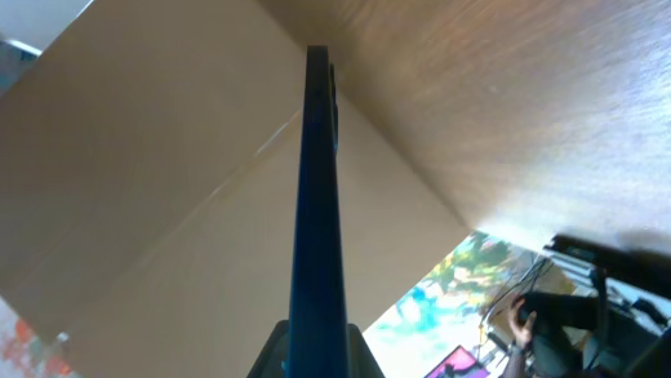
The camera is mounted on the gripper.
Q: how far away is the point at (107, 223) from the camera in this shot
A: 31.2 inches
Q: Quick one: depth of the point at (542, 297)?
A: 62.4 inches
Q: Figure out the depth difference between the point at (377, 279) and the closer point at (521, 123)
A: 19.0 inches
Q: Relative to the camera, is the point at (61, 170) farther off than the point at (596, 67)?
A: yes
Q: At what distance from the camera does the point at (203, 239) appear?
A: 31.7 inches
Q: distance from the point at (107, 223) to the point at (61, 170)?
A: 5.2 inches
